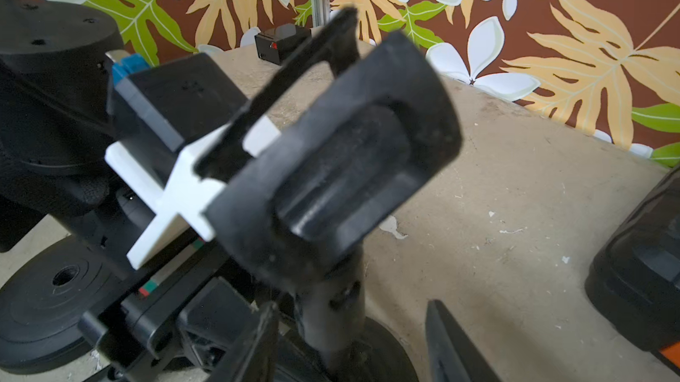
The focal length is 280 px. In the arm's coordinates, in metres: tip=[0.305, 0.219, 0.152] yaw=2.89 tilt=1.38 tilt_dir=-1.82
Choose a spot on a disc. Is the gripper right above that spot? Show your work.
Disc: at (30, 338)
Spot straight below the gripper: (352, 318)
Error right in the picture ≈ -0.230 m
Error up in the picture ≈ 0.040 m (measured parallel to the ground, though from here the point appears below the landing spot)
Picture right, in the arm's axes = (cos(yaw), sin(yaw)) = (cos(2.89), sin(2.89)) = (-0.969, 0.249)
Picture up, in the arm's axes = (-sin(yaw), cos(yaw)) = (-0.249, -0.969)
Move = error right × picture right + error up × picture up = -0.230 × (-0.969, 0.249) + 0.040 × (-0.249, -0.969) = (0.213, -0.096) m
Goal = tip + move = (0.305, 0.219) + (0.213, -0.096) = (0.518, 0.123) m
Length of the move = √(0.213² + (-0.096)²) = 0.234 m
Lined up (within 0.02 m)? 0.234 ≥ 0.02, so no
